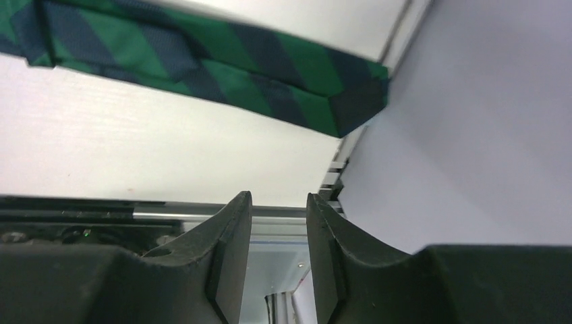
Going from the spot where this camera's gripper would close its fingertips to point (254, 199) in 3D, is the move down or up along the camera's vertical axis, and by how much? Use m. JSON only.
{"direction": "down", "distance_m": 0.024}

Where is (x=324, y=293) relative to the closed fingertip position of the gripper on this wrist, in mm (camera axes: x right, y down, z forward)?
(14, 18, -68)

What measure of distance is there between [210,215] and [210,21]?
221 mm

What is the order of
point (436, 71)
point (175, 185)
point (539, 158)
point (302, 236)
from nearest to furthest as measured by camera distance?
point (539, 158), point (436, 71), point (175, 185), point (302, 236)

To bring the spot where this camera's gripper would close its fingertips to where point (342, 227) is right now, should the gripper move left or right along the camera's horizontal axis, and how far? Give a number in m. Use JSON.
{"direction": "right", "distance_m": 0.022}

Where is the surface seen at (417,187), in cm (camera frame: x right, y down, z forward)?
(9.7, 1.9, 21.3)

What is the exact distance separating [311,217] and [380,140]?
170 mm

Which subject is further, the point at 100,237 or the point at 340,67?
the point at 100,237

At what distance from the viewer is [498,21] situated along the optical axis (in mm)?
151

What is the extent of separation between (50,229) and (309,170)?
0.309 metres

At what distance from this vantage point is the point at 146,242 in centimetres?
37.1

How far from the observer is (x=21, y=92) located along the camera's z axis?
204 millimetres

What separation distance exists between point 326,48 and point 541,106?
12.1 centimetres

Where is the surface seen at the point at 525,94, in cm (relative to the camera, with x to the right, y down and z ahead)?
(11.4, -3.1, 13.6)

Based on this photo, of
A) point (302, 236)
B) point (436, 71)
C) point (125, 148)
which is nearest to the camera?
point (436, 71)

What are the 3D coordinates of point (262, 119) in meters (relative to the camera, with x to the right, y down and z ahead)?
(-0.017, -0.034, 0.240)

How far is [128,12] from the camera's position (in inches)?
6.47

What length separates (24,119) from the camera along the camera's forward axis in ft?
0.724

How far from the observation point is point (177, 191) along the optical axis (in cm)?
30.2

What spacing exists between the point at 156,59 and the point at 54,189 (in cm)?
20.4

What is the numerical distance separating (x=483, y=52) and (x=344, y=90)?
3.51 inches

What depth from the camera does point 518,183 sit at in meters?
0.138

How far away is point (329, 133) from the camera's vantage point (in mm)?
243

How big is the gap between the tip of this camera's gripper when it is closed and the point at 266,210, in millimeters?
201

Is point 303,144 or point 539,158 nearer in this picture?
point 539,158

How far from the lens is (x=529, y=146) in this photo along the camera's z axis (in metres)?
0.133

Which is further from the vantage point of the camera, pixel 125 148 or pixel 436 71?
pixel 125 148
